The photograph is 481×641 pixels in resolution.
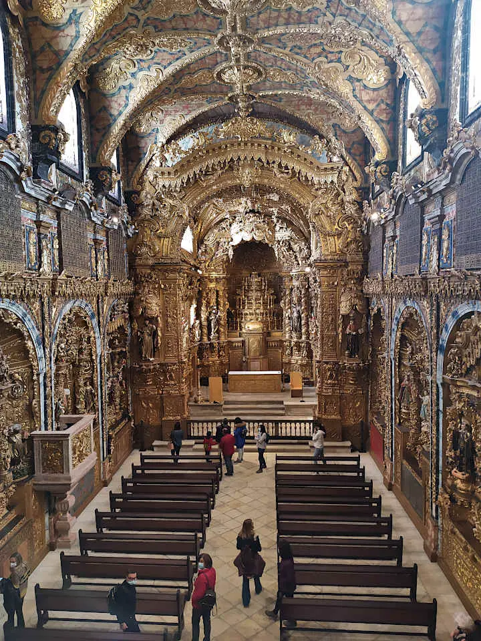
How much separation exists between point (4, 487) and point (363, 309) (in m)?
11.5

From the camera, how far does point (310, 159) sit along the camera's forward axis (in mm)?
14797

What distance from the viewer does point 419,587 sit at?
7773 mm

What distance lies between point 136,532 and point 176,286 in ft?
27.9

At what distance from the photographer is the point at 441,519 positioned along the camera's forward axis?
27.5 feet

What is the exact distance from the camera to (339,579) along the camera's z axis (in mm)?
7090

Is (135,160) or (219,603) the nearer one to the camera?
(219,603)

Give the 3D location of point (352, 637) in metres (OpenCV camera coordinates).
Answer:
(1.69, 4.79, 6.64)

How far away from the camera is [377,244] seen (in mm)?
13438

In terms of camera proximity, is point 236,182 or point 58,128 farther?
point 236,182

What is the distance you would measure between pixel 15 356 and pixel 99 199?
572 centimetres

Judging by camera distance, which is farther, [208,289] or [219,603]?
[208,289]

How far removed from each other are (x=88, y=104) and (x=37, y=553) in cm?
1085

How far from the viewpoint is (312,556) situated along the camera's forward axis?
782 cm

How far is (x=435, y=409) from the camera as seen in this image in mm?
8453

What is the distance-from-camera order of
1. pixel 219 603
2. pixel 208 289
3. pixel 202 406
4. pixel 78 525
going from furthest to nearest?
1. pixel 208 289
2. pixel 202 406
3. pixel 78 525
4. pixel 219 603

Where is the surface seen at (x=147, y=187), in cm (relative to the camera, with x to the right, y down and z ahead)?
(-318, -456, 1515)

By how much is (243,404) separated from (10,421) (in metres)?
11.9

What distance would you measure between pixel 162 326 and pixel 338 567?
10321 mm

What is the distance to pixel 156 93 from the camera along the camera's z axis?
11.9 metres

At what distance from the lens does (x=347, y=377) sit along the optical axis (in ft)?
50.3

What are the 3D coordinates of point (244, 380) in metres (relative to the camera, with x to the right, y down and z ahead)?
(0.17, 2.84, 20.69)

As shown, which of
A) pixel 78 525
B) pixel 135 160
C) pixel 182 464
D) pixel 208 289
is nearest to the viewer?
pixel 78 525
